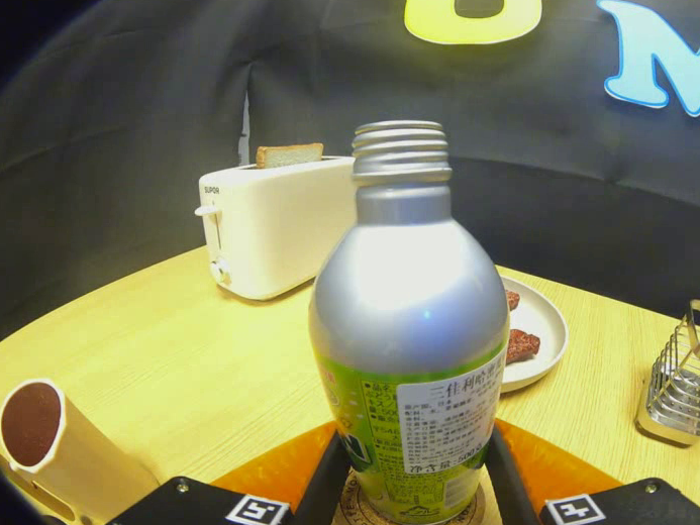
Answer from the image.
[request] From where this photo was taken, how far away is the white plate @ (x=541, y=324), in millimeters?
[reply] Roughly 264 millimeters.
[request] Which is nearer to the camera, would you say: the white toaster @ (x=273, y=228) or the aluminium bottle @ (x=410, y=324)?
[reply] The aluminium bottle.
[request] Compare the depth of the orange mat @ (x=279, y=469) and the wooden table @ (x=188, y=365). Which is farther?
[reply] The wooden table.
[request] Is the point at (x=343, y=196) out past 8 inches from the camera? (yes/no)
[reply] Yes.
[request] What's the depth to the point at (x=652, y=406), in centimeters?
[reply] Roughly 13.3 centimeters.
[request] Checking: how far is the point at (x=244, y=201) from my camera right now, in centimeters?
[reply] Roughly 34.5 centimeters.
